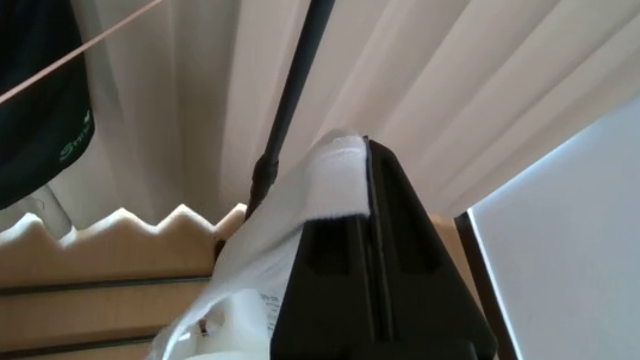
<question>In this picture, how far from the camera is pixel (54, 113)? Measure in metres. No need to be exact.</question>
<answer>That's 0.54 metres.</answer>
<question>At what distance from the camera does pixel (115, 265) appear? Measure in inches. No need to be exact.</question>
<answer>Close to 47 inches.</answer>
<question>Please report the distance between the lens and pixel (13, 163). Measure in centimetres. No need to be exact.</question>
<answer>I'd say 53 centimetres.</answer>
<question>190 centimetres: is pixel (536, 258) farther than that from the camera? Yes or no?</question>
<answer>no</answer>
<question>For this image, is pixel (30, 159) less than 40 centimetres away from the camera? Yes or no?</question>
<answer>no</answer>
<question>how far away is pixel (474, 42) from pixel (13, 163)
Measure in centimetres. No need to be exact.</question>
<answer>Just about 81 centimetres.</answer>
